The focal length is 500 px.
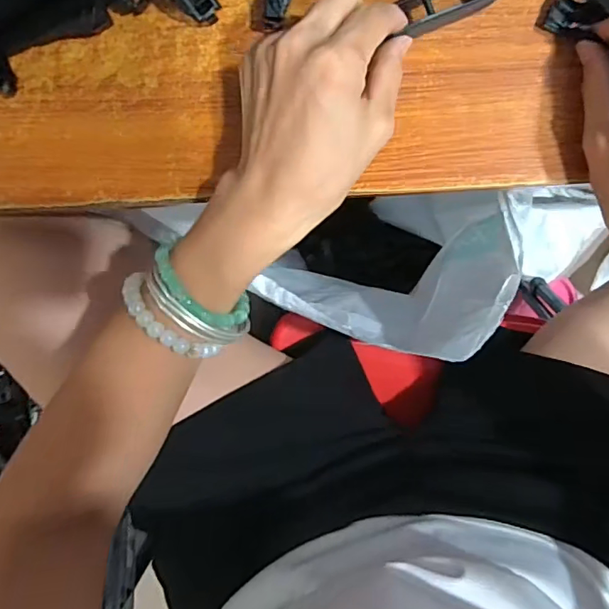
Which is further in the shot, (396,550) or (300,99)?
(396,550)

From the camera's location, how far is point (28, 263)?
0.328 m

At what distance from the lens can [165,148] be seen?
10.74 inches

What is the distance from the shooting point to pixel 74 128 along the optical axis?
0.903ft

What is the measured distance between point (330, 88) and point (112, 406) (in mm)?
180

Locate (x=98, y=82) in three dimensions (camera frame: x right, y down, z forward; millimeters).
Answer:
(-113, -124, 271)

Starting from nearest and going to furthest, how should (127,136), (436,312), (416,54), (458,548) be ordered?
(416,54), (127,136), (458,548), (436,312)

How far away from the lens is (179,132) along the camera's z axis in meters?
0.270

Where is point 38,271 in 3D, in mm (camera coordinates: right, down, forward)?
(-164, -25, 330)

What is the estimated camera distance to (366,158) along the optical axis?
22.4 cm

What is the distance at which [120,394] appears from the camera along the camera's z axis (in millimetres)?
262

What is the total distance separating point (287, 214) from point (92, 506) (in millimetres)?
163

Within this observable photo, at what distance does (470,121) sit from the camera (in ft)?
0.830

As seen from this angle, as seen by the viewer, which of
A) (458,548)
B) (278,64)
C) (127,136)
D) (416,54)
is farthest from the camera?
(458,548)

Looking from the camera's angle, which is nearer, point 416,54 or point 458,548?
point 416,54

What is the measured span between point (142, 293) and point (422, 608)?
7.31 inches

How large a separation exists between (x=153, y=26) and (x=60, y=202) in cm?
10.9

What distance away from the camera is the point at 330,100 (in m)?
0.195

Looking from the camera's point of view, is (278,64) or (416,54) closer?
(278,64)

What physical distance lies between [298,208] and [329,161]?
0.026 metres

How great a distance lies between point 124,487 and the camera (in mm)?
283

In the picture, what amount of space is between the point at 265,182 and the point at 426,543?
223 millimetres

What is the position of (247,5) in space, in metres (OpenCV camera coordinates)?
(-0.031, -0.164, 0.255)
